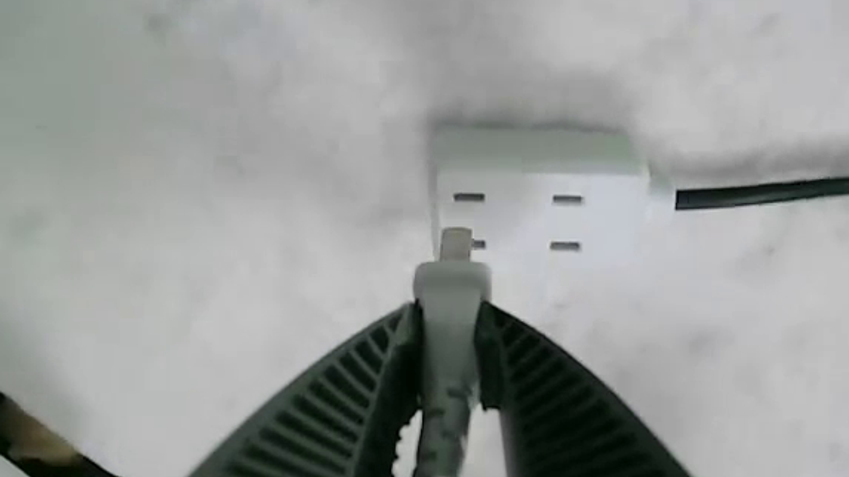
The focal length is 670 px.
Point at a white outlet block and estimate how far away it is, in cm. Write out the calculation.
Location: (548, 199)
Edges: (434, 203), (652, 203)
Span in the image = 652 - 434 = 218 px
Actual span ~ 5.1 cm
Distance from the camera = focal length * actual span / span in the image = 670 * 5.1 / 218 = 15.7 cm
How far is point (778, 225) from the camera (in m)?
0.162
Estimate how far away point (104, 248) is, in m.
0.194
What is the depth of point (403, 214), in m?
0.176
